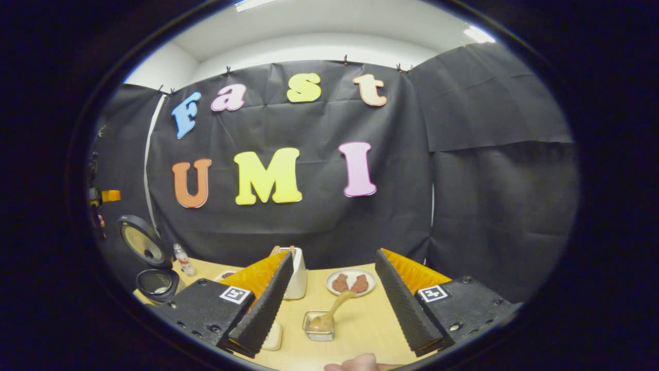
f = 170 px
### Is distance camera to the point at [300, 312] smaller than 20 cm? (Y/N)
N

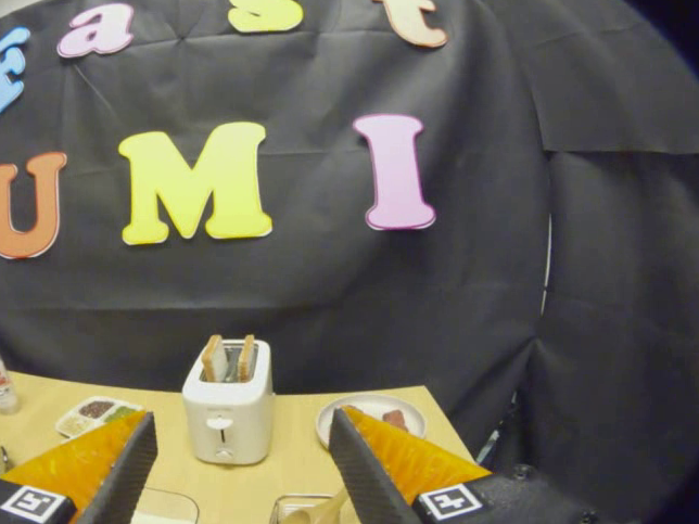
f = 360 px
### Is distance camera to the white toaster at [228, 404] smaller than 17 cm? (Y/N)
N

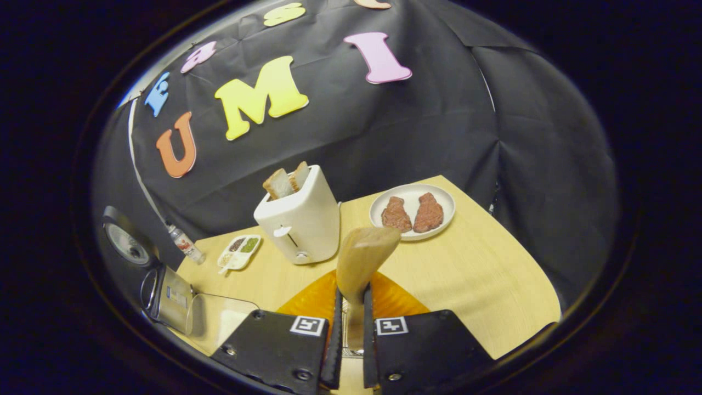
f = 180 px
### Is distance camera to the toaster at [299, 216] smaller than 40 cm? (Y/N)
Y

